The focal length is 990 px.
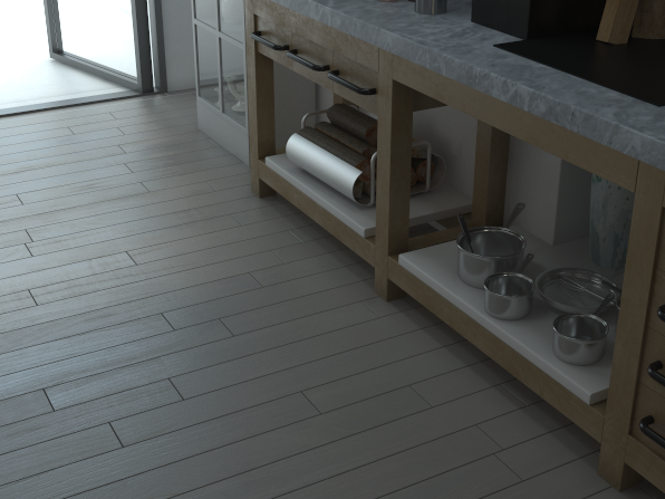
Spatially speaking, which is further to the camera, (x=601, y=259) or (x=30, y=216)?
(x=30, y=216)

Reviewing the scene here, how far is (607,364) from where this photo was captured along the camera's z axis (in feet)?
8.99

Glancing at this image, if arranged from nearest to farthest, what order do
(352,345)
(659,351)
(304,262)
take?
(659,351), (352,345), (304,262)

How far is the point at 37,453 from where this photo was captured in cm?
275

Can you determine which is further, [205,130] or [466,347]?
[205,130]

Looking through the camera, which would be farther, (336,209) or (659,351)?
(336,209)

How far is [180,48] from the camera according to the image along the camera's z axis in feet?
18.7

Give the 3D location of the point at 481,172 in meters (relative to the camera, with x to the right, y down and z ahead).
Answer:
(0.54, -0.28, 3.54)

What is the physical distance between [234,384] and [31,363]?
26.1 inches

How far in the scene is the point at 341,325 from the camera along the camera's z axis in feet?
11.0

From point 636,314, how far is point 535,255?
3.19ft

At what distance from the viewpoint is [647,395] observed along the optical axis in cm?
243

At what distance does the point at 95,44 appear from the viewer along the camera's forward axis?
22.0 m

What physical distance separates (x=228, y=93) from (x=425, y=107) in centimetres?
1801

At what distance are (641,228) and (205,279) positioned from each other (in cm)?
181

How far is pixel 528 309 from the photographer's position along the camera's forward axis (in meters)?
2.96

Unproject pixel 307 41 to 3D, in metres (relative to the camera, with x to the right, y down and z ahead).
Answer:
(-0.09, -0.77, 3.64)

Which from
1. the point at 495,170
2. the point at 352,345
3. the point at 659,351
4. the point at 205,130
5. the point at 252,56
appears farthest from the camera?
the point at 205,130

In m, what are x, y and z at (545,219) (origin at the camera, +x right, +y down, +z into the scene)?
(0.74, -0.10, 3.42)

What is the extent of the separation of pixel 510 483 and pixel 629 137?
97 cm

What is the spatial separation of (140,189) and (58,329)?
1.22m

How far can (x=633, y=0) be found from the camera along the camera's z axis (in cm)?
292

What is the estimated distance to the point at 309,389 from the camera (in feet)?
9.94
